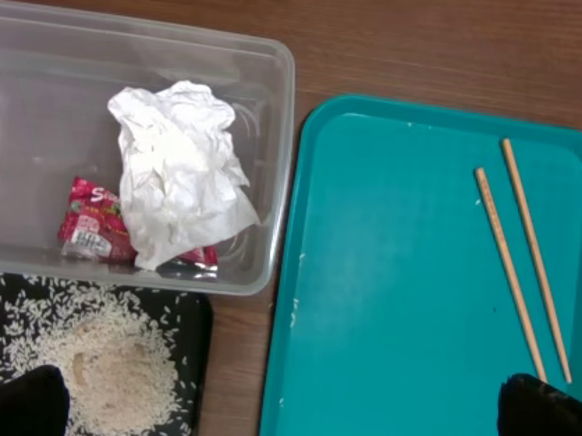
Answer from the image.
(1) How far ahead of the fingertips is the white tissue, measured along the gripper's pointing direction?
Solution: 10.8 inches
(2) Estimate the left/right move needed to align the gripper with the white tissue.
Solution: 3.2 inches to the left
